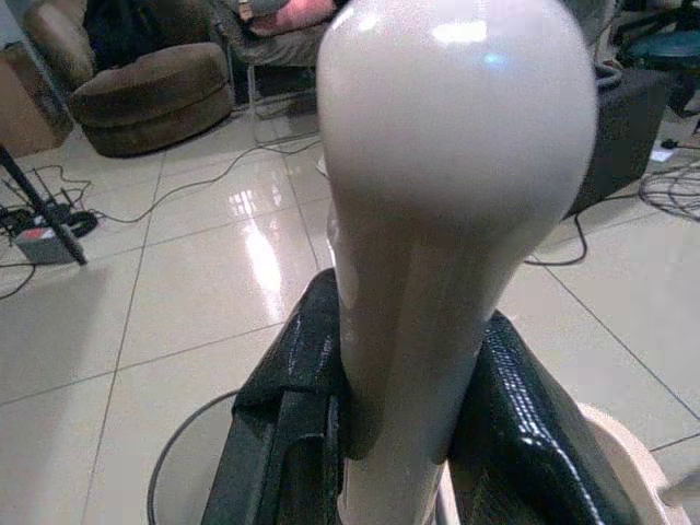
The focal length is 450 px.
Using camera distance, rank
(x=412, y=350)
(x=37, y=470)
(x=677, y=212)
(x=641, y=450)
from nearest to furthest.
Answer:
(x=412, y=350)
(x=641, y=450)
(x=37, y=470)
(x=677, y=212)

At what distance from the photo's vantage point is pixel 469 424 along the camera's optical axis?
66 mm

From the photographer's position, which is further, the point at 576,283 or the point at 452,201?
the point at 576,283

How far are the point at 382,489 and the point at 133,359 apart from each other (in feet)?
3.606

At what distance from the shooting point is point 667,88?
1.119m

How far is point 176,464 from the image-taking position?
550mm

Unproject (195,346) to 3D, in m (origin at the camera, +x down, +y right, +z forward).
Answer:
(0.194, -0.369, 1.040)

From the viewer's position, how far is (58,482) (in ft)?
2.727

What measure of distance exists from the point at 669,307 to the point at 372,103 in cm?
108.4

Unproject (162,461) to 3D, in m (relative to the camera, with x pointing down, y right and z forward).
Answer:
(0.236, -0.227, 0.530)

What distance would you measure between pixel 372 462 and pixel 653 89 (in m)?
1.331

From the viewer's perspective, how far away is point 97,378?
3.299 ft

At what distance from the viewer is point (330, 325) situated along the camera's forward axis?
0.068 meters

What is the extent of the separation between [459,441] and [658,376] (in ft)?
3.088

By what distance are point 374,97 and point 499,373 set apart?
0.042m

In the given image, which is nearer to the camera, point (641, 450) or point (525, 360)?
point (525, 360)

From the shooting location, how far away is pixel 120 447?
0.866 metres

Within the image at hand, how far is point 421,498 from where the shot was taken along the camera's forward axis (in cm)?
9.2

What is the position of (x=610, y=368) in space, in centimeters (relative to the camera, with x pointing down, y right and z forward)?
(19.9, 48.5, 84.1)

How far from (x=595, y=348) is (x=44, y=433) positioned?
1124 millimetres

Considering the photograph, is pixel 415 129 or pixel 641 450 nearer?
pixel 415 129

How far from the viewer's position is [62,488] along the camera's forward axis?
82.3 cm

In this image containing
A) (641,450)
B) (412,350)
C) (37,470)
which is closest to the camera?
(412,350)
